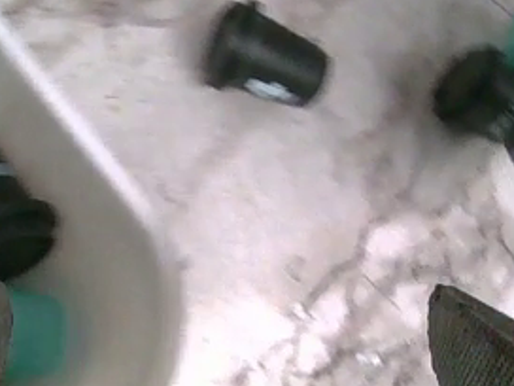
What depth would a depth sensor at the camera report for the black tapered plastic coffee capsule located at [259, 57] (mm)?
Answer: 270 mm
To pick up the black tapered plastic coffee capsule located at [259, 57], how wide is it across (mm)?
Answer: 28 mm
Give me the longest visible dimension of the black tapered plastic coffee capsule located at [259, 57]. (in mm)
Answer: 46 mm
